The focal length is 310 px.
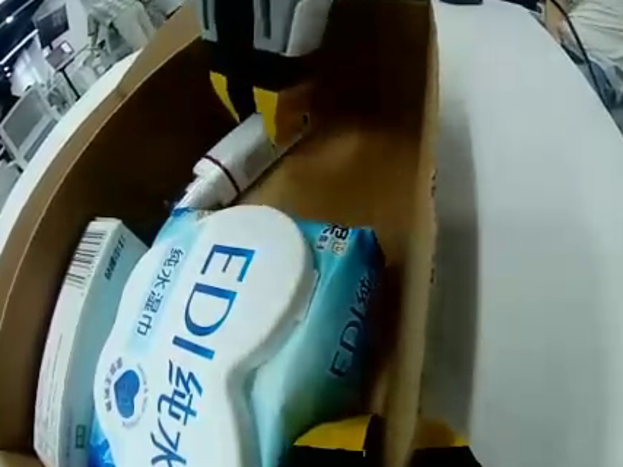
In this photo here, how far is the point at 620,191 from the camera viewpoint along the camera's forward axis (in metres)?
0.136

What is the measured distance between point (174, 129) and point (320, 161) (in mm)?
98

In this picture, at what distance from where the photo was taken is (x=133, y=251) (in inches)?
5.00

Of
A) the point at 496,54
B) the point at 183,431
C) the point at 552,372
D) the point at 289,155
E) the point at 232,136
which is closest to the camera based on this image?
the point at 183,431

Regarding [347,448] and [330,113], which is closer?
[347,448]

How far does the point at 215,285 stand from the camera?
0.092m

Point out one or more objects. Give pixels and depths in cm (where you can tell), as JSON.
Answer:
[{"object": "person", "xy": [619, 15]}, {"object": "box wall", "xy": [24, 276]}, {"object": "bottle", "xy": [229, 167], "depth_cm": 17.5}, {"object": "white table", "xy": [559, 276], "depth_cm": 12.0}]

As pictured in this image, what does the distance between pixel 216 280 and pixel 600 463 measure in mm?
184

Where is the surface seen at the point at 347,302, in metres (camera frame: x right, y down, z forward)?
(0.011, 0.022, 0.095)

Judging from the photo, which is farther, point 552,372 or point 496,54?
point 496,54

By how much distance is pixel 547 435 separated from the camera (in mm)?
82

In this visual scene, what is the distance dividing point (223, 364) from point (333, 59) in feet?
0.647

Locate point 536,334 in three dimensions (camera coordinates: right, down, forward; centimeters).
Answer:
(10.2, 4.4, 10.9)

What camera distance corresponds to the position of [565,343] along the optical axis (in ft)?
0.333

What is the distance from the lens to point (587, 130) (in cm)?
17.4

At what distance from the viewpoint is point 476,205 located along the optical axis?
0.155 meters

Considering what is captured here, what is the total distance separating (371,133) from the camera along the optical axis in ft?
0.653

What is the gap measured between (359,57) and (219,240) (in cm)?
15.7
